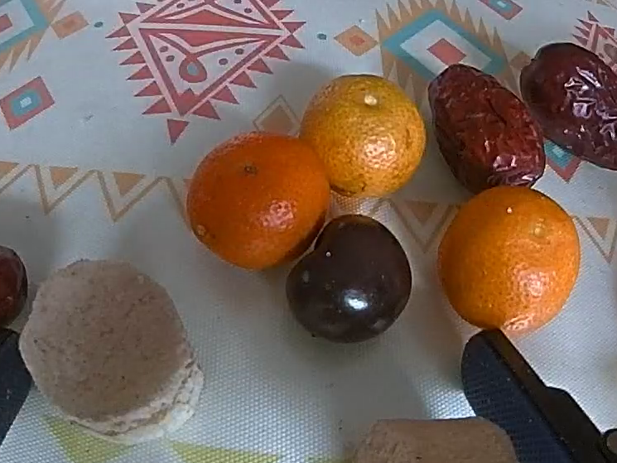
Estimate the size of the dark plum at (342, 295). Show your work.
Actual size ≈ 2.8 cm
Endpoints: (310, 334), (393, 234)
Apparent size = sqrt((393 - 310)^2 + (334 - 234)^2) = 130 px
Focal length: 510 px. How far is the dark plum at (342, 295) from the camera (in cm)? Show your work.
Depth = focal length * actual size / apparent size = 510 * 2.8 / 130 = 11.0 cm
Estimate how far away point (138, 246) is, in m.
0.131
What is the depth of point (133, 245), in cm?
13.1
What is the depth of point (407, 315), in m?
0.119
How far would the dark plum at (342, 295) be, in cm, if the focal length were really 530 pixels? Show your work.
Depth = focal length * actual size / apparent size = 530 * 2.8 / 130 = 11.4 cm
